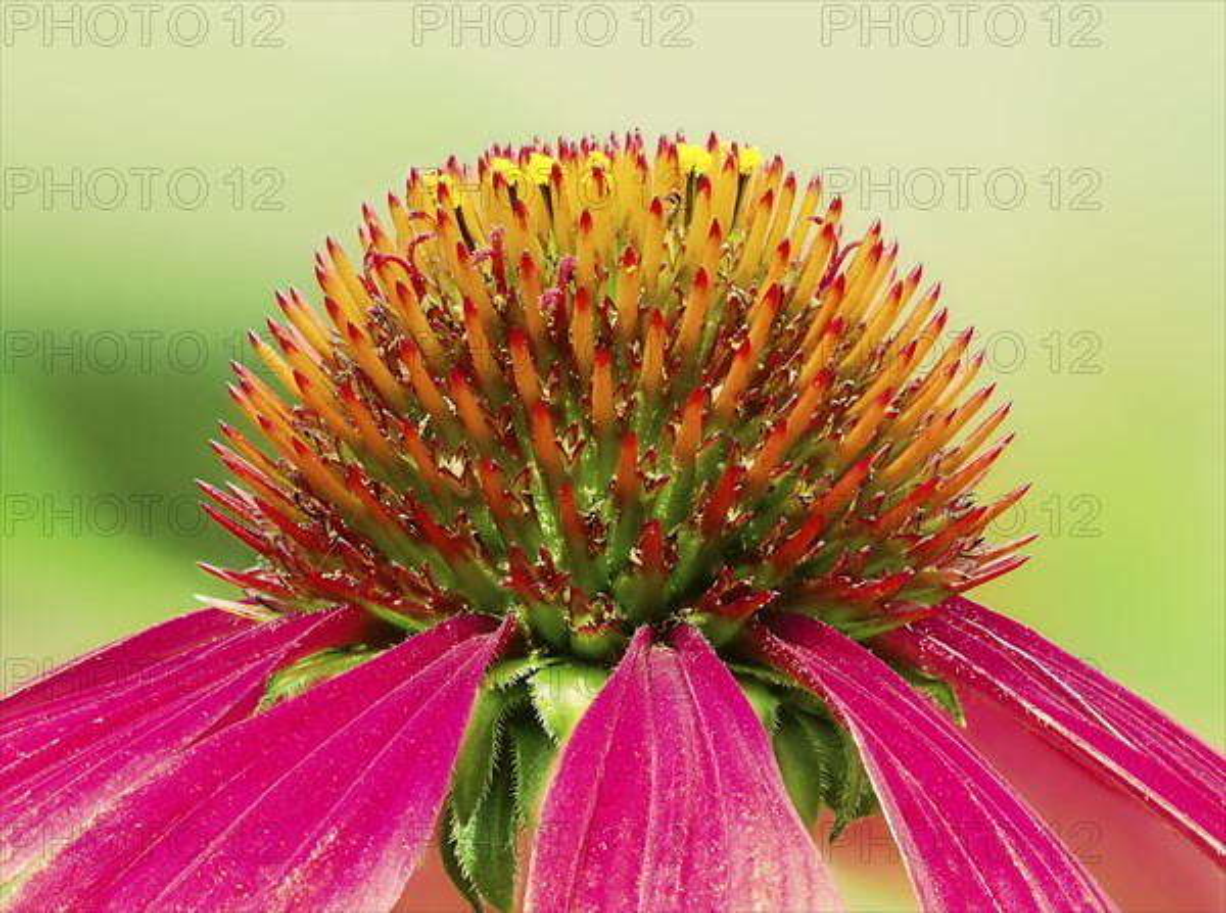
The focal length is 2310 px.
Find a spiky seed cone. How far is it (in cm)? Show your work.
Pixel: (616, 411)
Edges: (236, 399), (1002, 411)
Apparent span = √((1002 − 236)² + (411 − 399)²) = 766 px
Actual span ≈ 3.3 cm
Depth = focal length × actual span ÷ apparent span = 2310 × 3.3 ÷ 766 = 10.0 cm
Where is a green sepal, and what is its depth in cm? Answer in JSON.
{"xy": [481, 748], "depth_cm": 9.2}
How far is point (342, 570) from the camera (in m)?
0.098
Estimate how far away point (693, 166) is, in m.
0.106
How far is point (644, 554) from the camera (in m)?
0.092
